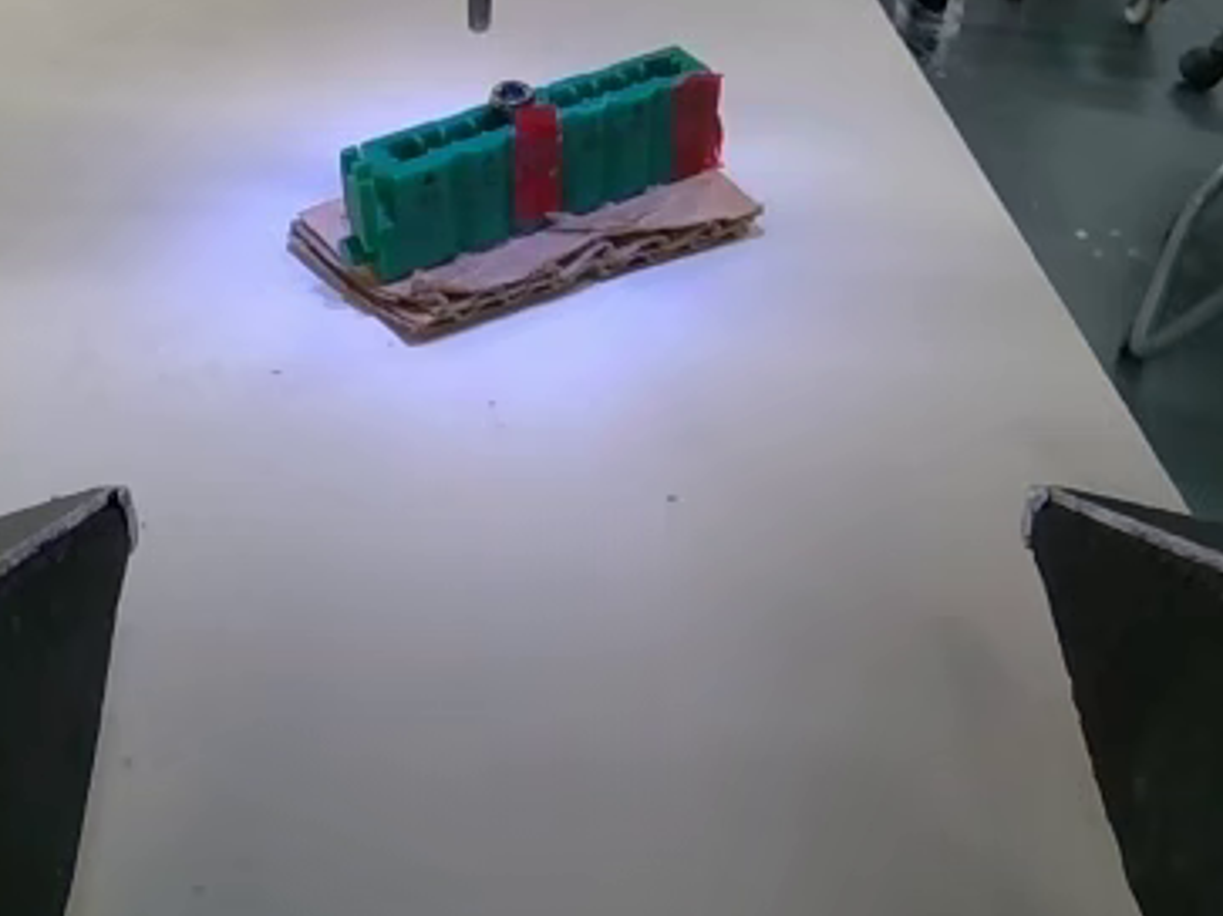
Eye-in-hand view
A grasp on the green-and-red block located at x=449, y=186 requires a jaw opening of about 0.6 inches.
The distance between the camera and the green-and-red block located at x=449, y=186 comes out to 6.1 inches.
